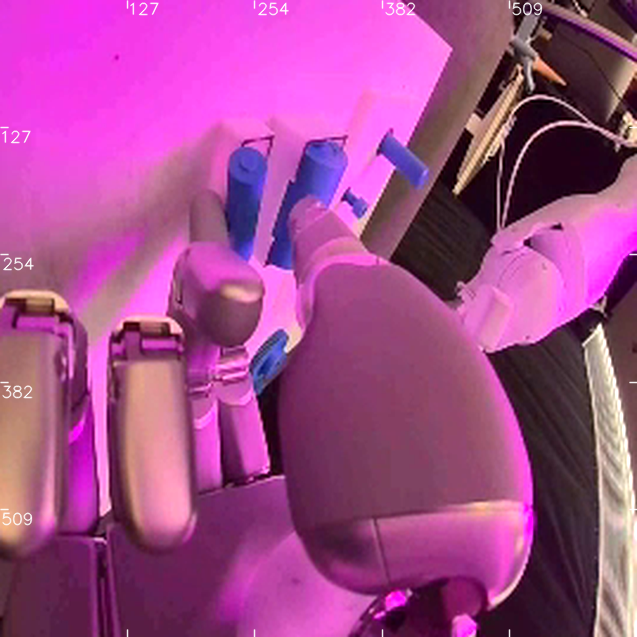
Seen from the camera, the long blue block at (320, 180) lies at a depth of 14.4 cm.
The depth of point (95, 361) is 12.9 cm.
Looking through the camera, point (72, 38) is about 4.9 cm away.
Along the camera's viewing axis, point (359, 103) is 18.5 cm out.
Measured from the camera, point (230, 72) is 9.8 cm away.
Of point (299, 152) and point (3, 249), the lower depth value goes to point (3, 249).
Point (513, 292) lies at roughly 32.4 cm from the camera.
